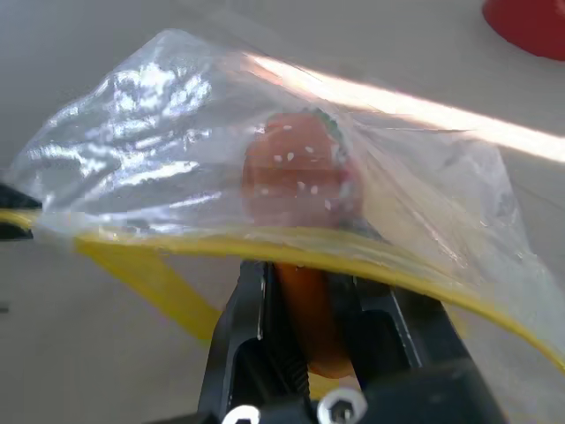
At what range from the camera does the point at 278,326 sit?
6.4cm

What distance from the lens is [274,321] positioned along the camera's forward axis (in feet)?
0.207

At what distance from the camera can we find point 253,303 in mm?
65

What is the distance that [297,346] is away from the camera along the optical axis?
6.9cm

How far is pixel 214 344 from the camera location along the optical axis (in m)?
0.063

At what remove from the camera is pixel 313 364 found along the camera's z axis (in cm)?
7.3

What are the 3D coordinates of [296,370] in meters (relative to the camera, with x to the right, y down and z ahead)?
(0.003, 0.031, 0.067)

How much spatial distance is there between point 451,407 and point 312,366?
0.031 meters

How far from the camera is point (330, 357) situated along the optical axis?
0.070 m

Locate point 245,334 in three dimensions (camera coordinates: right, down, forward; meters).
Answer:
(-0.006, 0.022, 0.061)

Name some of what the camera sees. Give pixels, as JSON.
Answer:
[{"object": "crinkly clear plastic bag", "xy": [177, 160]}, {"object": "shiny wrapper", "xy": [150, 141]}]

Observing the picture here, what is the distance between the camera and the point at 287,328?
0.220ft

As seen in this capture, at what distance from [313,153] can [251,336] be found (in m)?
0.037
